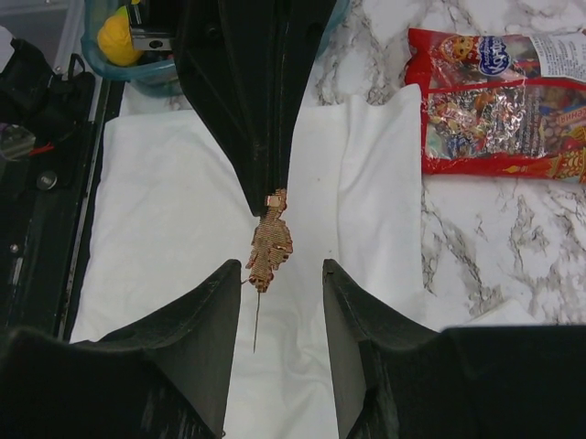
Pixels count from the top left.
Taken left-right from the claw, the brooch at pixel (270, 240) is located 0.5 cm left.
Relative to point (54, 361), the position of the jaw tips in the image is higher.
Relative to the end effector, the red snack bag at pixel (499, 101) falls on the right.
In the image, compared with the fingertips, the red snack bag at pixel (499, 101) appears higher.
